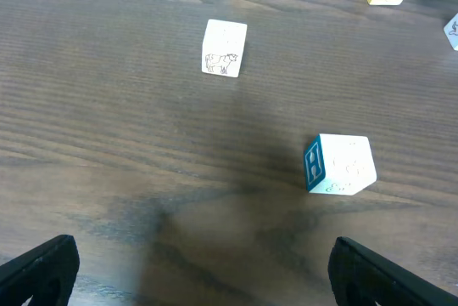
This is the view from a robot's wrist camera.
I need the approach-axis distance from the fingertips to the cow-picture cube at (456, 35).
20.1 cm
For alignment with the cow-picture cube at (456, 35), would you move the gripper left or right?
right
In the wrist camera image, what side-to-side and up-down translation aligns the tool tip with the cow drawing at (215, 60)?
right: 1.1 cm, then up: 4.3 cm
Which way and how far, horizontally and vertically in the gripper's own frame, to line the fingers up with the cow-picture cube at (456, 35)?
right: 23.3 cm, then up: 5.9 cm
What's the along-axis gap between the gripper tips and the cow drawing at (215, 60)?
15.3 cm
